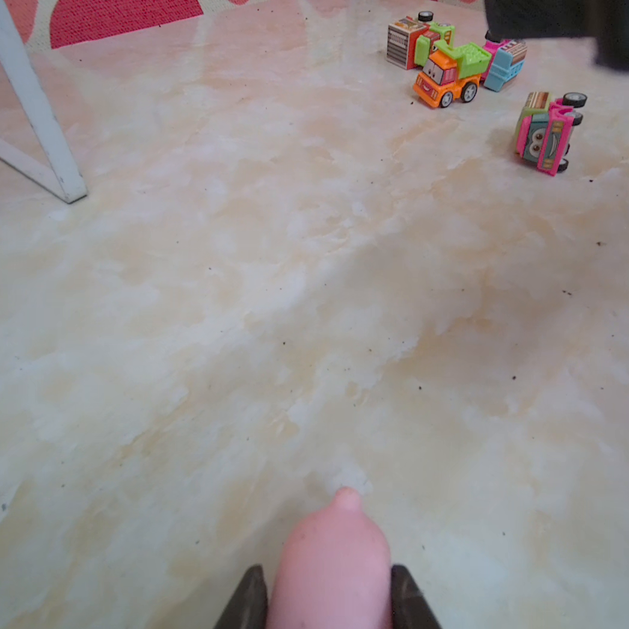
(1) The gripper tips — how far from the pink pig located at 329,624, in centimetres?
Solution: 1.7 cm
